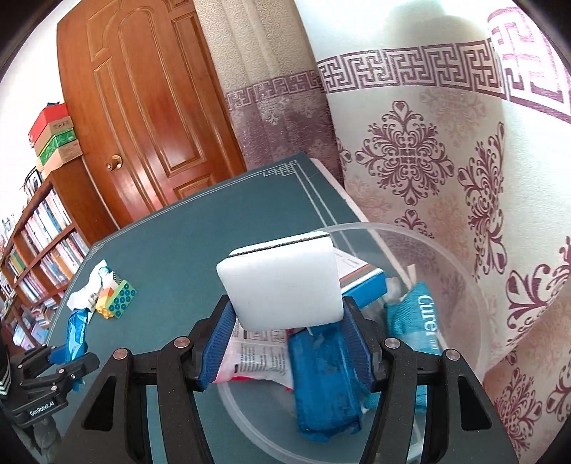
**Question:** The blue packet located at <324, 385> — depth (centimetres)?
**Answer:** 12.0 centimetres.

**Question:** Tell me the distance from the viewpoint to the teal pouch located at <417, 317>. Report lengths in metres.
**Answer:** 0.122 metres.

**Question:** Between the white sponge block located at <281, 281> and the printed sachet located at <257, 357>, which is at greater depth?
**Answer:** The printed sachet.

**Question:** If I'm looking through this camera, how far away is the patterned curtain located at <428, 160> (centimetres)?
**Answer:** 22.2 centimetres.

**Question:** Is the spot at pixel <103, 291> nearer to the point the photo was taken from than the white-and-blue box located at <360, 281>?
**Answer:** Nope.

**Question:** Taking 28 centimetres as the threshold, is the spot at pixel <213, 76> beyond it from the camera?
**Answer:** Yep.

